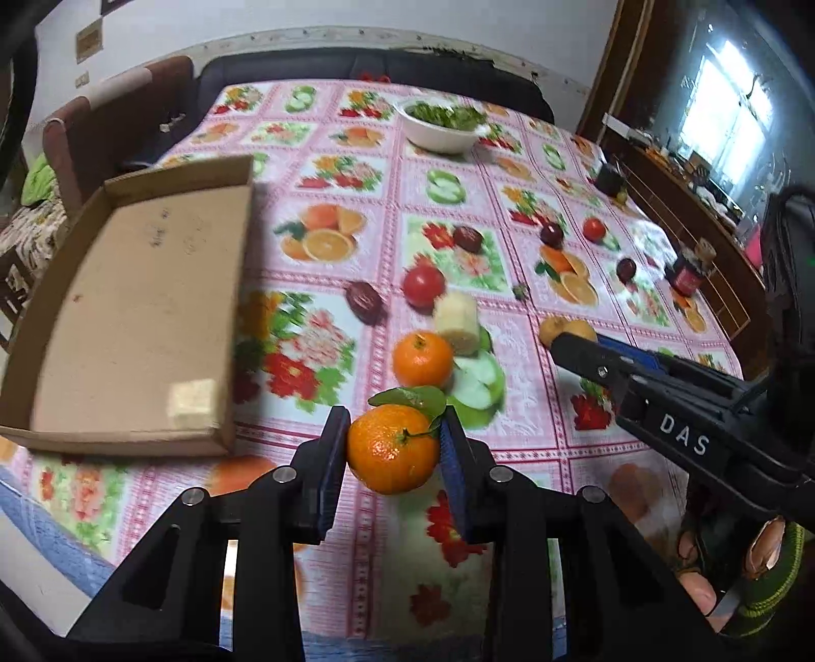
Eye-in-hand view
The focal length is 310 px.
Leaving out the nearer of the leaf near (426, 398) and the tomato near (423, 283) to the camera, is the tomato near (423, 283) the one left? yes
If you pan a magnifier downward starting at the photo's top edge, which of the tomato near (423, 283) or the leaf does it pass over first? the tomato
